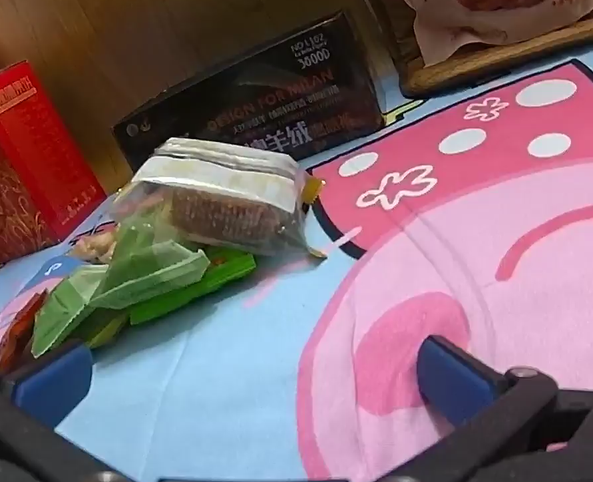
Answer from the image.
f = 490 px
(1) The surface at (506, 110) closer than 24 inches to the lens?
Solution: yep
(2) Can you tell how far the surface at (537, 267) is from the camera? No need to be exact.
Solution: 6 inches
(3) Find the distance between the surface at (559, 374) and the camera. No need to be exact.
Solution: 5 inches
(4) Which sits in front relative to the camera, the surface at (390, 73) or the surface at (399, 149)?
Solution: the surface at (399, 149)
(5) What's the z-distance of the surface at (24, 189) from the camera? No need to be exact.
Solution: 18 inches
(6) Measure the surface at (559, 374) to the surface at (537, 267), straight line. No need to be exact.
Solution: 2 inches
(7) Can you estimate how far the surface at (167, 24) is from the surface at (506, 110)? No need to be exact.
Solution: 14 inches
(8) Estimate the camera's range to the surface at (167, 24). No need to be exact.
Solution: 18 inches
